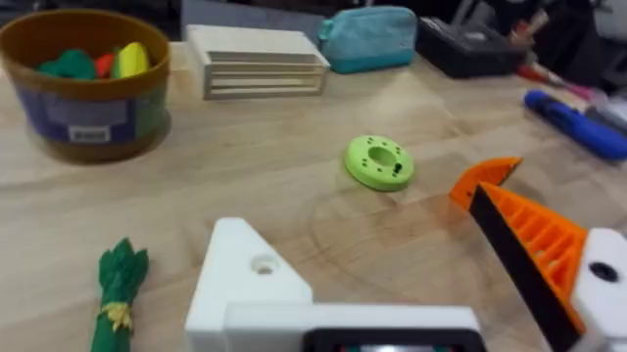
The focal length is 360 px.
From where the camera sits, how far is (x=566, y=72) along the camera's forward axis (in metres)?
1.528

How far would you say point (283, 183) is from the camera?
1.316ft

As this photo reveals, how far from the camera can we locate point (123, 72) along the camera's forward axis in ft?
1.130

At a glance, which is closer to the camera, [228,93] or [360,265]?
[360,265]

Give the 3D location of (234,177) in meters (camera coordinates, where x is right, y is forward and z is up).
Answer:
(-0.083, 0.390, 0.002)

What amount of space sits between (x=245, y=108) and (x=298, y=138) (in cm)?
8.8

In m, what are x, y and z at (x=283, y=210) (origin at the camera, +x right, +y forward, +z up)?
(-0.028, 0.373, -0.033)

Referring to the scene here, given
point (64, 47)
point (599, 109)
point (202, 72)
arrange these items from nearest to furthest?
1. point (64, 47)
2. point (202, 72)
3. point (599, 109)

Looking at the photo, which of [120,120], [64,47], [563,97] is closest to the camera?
[120,120]

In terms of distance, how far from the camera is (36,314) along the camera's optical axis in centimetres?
25.4

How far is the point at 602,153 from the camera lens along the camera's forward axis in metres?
0.624

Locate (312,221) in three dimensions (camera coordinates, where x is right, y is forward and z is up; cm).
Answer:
(0.1, 37.1, -4.4)

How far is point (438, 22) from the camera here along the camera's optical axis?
79.4 cm

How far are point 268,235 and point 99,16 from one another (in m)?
0.290

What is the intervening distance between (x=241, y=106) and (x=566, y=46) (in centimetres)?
158.9

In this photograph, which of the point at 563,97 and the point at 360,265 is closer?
the point at 360,265

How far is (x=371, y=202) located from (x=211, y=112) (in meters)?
0.236

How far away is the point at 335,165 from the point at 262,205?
0.119 meters

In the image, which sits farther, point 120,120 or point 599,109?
point 599,109

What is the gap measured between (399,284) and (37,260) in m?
0.306

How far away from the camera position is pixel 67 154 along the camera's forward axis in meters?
0.343

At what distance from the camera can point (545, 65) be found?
1568mm

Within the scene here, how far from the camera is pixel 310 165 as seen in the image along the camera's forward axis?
1.424 feet
